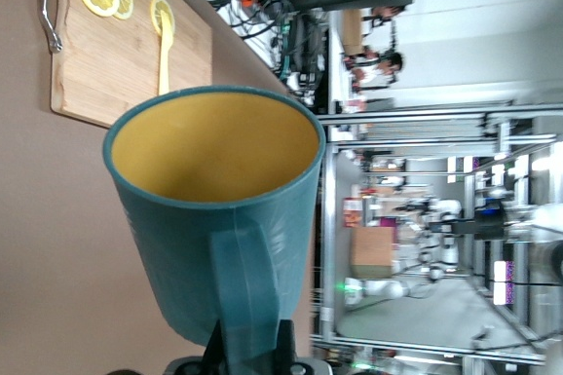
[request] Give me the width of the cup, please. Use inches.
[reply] 2.5 inches
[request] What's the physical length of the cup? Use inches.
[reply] 4.3 inches
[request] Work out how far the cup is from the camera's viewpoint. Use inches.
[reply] 7.1 inches
